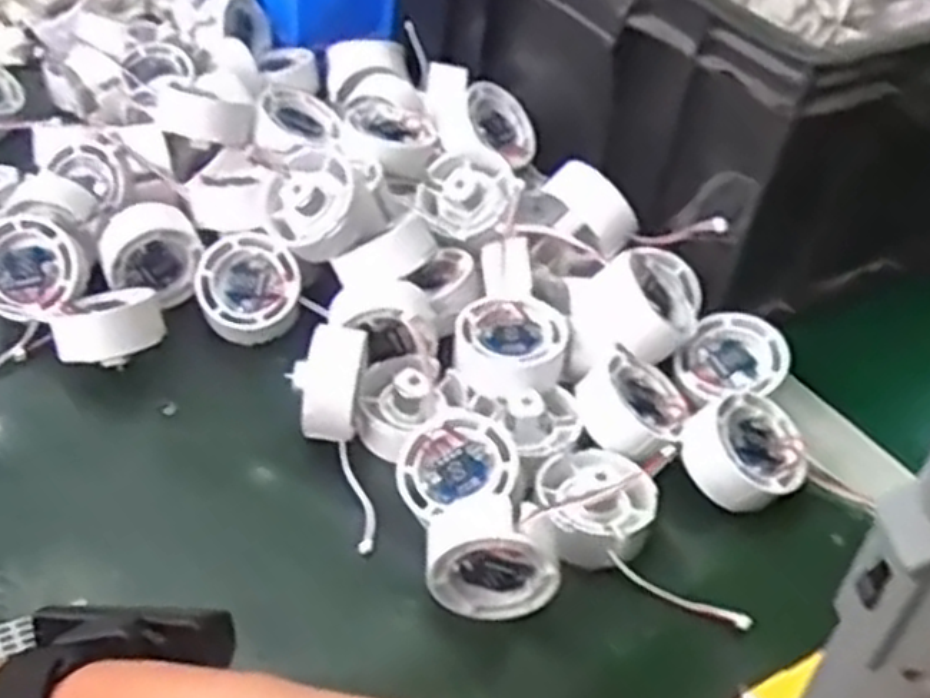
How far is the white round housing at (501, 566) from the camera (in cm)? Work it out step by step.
Edge pixels: (425, 563), (560, 564)
Real size ≈ 5.8 cm
Size in pixels = sqrt((560 - 425)^2 + (564 - 563)^2) = 135 px
Focal length ≈ 1040 px
Depth = focal length * real size / size in pixels = 1040 * 5.8 / 135 = 44.7 cm
